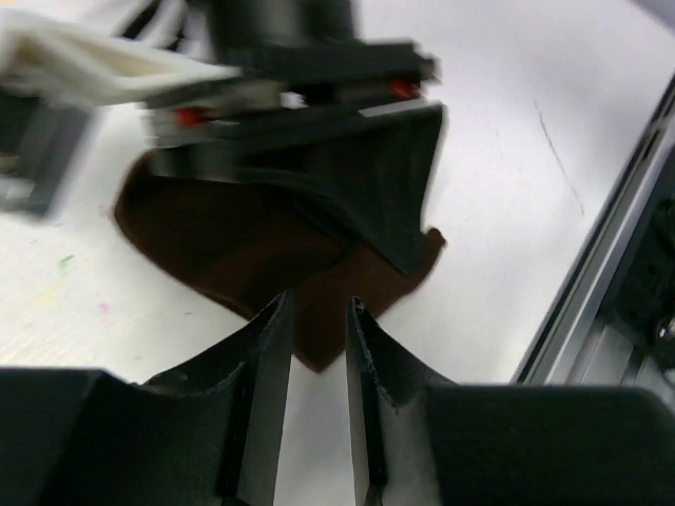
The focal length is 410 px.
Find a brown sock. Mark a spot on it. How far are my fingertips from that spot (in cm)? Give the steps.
Where the fingertips would meet: pixel (319, 304), depth ≈ 14.9 cm
Brown sock: pixel (233, 241), depth ≈ 21.6 cm
Ahead = object depth − fingertip depth = 21.6 − 14.9 = 6.7 cm
Right of the fingertips ≈ -4.8 cm
Down from the fingertips ≈ -2.5 cm
Distance = √(ahead² + right² + down²) = √(6.7² + (-4.8)² + (-2.5)²) = 8.6 cm
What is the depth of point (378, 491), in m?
0.068
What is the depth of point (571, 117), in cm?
32.2
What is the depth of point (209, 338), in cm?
20.0
